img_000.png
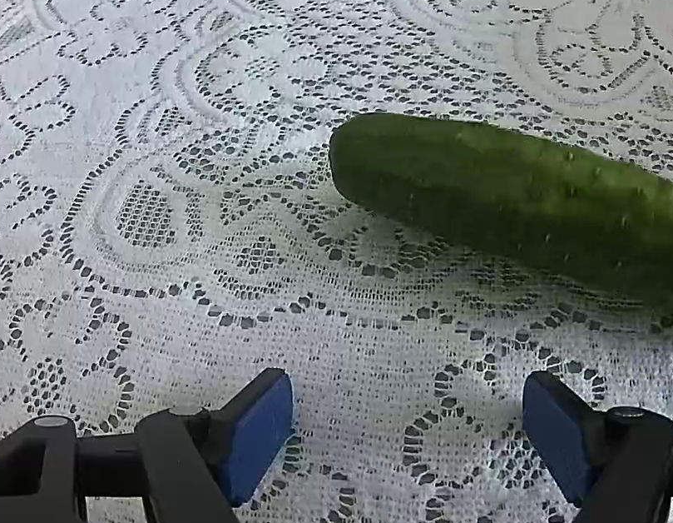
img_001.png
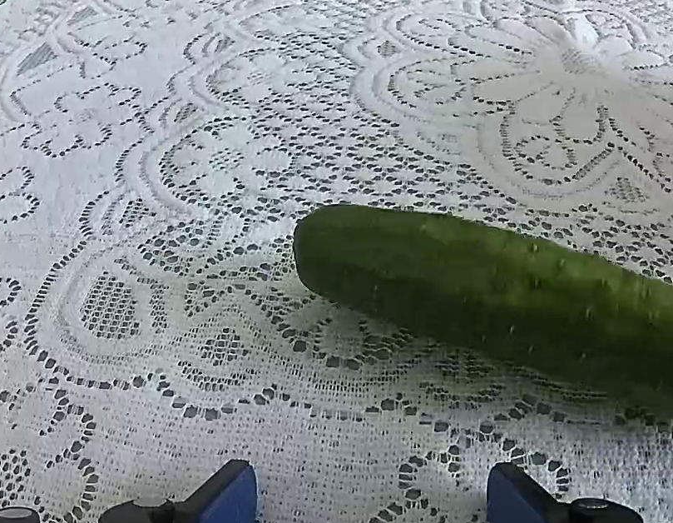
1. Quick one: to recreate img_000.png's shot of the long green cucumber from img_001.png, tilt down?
yes
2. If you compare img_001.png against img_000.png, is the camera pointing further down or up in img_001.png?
up
